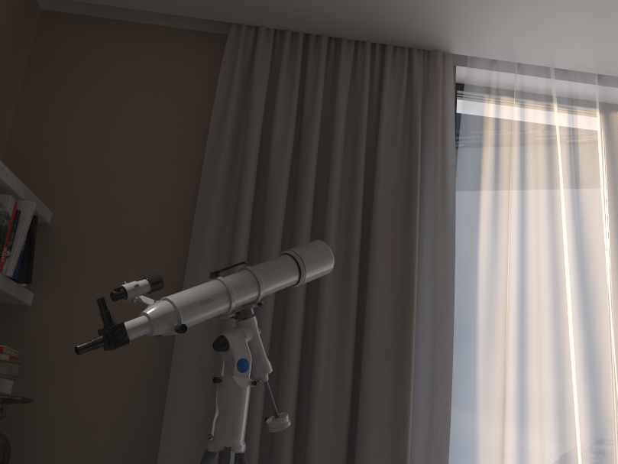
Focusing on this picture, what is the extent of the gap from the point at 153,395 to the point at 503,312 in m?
1.38

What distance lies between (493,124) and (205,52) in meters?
1.31

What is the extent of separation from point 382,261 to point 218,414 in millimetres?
974

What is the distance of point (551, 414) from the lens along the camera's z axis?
100 inches

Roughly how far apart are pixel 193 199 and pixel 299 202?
0.46m

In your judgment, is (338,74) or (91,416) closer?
(91,416)

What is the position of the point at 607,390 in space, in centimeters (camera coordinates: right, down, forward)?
(118, 63, 253)

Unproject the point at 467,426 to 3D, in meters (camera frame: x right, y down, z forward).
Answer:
(0.61, 0.75, 2.53)

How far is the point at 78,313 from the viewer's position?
8.87 ft

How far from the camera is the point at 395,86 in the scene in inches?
116

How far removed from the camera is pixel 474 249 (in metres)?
2.76

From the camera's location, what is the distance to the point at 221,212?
9.00ft

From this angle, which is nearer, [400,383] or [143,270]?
[400,383]

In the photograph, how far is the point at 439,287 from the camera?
8.59ft

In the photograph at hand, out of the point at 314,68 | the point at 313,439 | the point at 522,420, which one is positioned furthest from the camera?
the point at 314,68

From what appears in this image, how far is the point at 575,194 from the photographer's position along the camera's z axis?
2.85 m

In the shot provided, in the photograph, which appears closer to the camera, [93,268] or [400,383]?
[400,383]

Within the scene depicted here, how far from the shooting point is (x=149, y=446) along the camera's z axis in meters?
2.55

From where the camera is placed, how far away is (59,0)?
3126mm

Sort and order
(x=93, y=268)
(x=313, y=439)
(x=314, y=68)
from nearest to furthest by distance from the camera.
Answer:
(x=313, y=439) → (x=93, y=268) → (x=314, y=68)

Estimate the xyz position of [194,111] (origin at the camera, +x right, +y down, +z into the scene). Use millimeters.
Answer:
(-480, -515, 2979)

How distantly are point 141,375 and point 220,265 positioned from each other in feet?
1.63

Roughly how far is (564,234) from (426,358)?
32.2 inches
